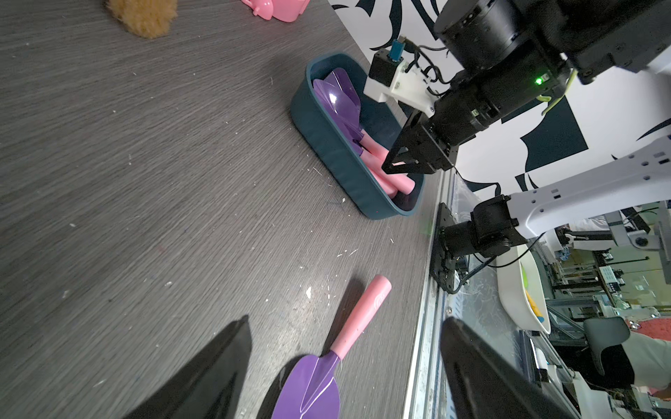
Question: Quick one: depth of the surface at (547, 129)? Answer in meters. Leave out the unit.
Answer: 0.580

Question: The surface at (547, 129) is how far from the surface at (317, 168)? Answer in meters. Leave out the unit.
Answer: 0.608

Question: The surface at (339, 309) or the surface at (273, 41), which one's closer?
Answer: surface at (339, 309)

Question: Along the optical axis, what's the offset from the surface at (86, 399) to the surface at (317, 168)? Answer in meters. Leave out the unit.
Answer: 0.196

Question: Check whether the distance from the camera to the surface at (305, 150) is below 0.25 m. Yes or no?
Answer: no

